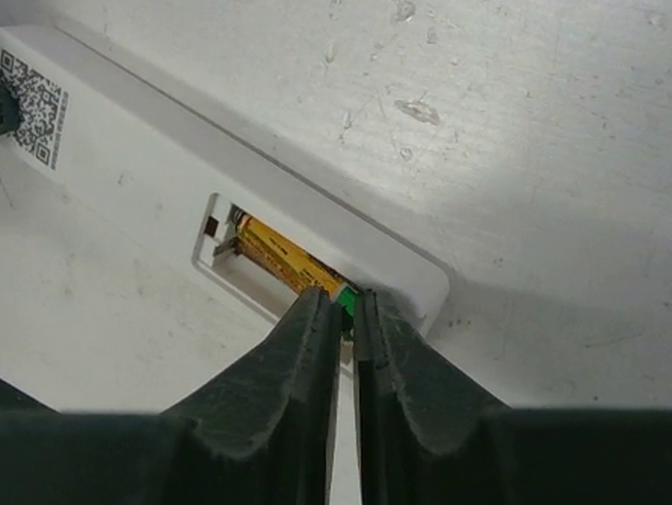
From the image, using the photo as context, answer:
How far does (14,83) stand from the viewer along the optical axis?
189mm

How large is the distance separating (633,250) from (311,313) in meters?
0.073

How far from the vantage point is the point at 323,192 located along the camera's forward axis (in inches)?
6.87

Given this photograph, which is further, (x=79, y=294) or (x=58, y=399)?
(x=58, y=399)

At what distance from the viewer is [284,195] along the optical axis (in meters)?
0.165

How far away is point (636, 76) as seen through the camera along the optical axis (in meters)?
0.130

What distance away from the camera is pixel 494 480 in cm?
3.6

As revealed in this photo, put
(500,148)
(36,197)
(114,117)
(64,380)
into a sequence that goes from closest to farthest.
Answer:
(500,148) < (114,117) < (36,197) < (64,380)

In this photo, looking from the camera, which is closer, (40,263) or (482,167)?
(482,167)

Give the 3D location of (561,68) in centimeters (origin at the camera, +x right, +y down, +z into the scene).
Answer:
(4.8, -3.9, 13.6)

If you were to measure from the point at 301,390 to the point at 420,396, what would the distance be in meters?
0.016

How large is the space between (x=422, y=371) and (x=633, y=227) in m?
0.074

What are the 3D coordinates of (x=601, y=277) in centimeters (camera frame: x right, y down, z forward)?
(6.0, 0.6, 14.7)

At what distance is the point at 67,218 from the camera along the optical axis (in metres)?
0.228

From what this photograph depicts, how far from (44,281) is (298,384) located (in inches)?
7.32

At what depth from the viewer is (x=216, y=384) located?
0.296 feet

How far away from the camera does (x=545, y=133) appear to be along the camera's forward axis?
14.2 centimetres

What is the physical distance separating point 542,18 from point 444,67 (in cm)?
2.4

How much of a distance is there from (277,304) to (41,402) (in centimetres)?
15.3

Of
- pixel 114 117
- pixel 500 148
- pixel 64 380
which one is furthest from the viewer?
pixel 64 380

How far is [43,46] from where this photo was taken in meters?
0.187

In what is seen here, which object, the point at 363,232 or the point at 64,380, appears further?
the point at 64,380

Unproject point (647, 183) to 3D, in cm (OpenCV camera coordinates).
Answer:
(6.6, -1.5, 13.6)
